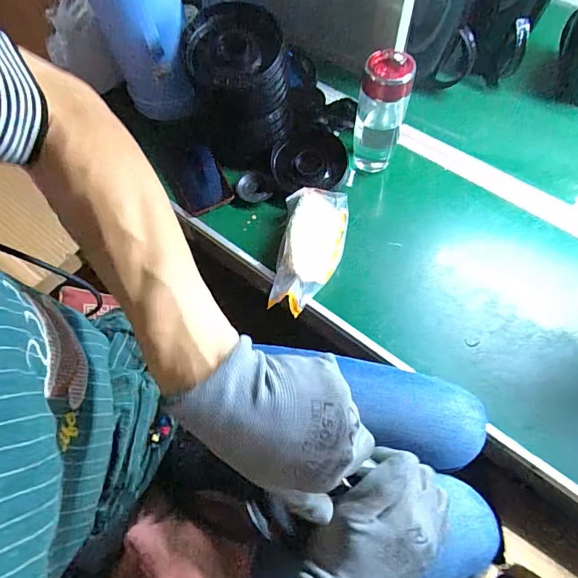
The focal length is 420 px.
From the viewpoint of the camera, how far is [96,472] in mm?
406

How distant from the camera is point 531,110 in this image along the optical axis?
2.556 feet

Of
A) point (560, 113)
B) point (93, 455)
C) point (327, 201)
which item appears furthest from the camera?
point (560, 113)

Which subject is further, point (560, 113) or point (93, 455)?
point (560, 113)

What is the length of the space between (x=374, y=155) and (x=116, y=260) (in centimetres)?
55.1

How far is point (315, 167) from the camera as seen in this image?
68.5 centimetres

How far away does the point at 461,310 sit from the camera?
1.908 feet

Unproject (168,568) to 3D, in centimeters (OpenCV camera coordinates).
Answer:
(-9.8, 22.7, 34.0)

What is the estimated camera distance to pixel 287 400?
242mm

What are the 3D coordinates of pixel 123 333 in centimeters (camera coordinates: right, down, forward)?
(-18.1, 4.9, 45.9)

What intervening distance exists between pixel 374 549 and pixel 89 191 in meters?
0.308

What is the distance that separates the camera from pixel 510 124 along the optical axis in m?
0.768

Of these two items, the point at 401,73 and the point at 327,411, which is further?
the point at 401,73

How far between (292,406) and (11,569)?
0.151 metres

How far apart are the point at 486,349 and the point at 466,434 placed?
0.568ft

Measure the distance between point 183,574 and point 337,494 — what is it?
145 millimetres

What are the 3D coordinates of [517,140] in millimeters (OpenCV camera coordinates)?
(410, -267, 754)

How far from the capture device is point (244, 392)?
237 mm

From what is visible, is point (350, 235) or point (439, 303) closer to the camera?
point (439, 303)

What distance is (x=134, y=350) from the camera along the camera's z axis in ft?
1.481

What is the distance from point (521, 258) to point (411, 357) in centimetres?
23.7

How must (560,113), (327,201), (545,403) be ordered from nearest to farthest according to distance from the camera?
1. (545,403)
2. (327,201)
3. (560,113)

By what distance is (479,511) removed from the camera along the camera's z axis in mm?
402
